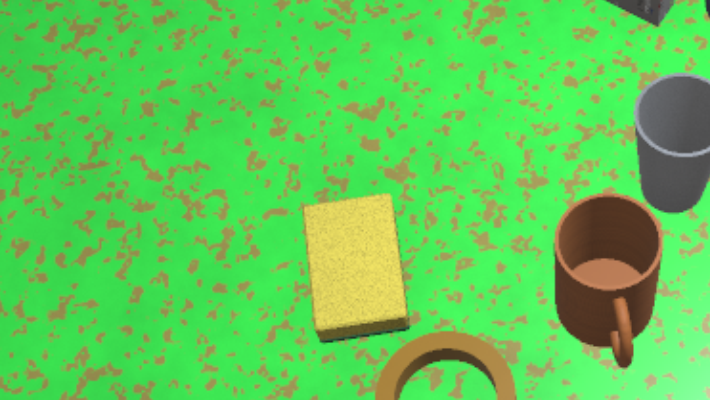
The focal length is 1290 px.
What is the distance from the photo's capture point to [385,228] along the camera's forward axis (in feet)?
3.327

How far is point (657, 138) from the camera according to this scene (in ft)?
3.307

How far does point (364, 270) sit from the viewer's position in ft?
3.278

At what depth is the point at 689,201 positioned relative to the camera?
0.999 meters

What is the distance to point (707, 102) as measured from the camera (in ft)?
3.150

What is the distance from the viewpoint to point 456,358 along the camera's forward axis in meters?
0.979

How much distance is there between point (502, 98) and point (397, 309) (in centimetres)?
22.2

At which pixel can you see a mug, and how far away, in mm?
(607,257), 998 mm

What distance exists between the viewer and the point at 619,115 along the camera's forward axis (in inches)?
41.97

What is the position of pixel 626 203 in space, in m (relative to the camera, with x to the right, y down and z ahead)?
(0.195, 0.002, 0.915)

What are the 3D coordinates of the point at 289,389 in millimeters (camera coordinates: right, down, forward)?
(-50, 145, 992)

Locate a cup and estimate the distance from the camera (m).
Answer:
(680, 127), 0.999 m

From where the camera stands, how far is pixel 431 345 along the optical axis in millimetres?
966
